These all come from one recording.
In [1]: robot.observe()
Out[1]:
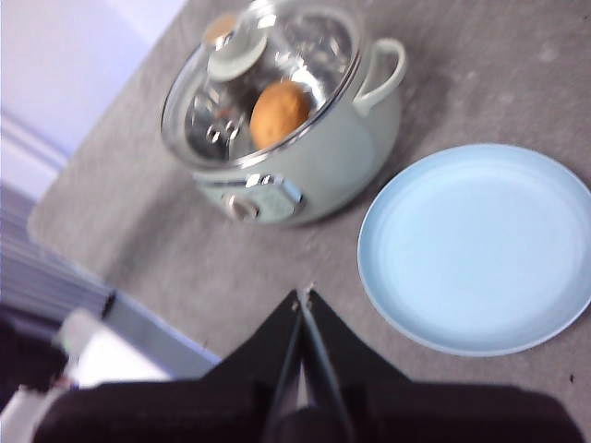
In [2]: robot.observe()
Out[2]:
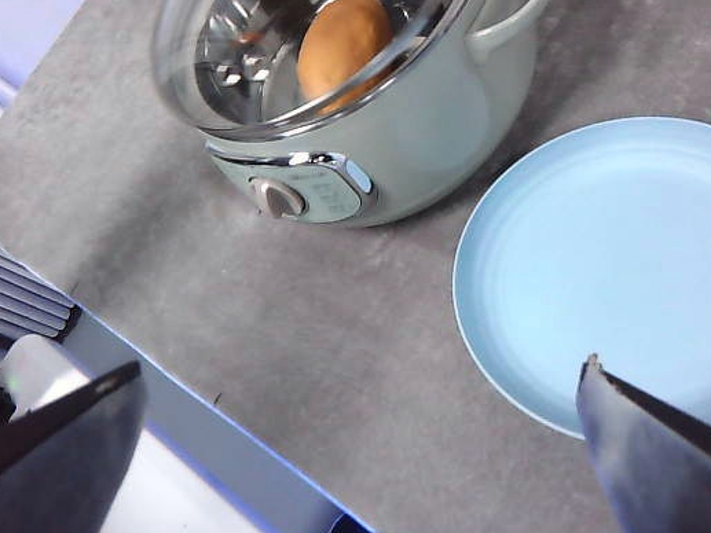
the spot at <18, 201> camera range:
70.3cm
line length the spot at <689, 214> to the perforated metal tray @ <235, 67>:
33.0cm
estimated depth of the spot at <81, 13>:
82.1cm
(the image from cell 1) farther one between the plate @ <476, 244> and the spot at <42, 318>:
the spot at <42, 318>
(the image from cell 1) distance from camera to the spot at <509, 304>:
34.3cm
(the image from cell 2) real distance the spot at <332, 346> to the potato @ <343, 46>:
20.9cm
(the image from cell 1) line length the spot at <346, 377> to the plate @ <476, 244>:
33.2cm
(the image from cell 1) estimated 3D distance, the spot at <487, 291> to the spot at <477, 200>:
8.9cm
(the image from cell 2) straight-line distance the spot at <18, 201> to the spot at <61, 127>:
10.0cm
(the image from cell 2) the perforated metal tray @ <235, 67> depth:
47.1cm
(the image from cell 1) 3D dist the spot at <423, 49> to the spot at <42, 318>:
156.8cm
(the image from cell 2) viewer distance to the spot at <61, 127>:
72.9cm
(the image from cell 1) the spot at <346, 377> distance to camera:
8.1cm
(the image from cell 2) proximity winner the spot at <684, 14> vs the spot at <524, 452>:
the spot at <524, 452>
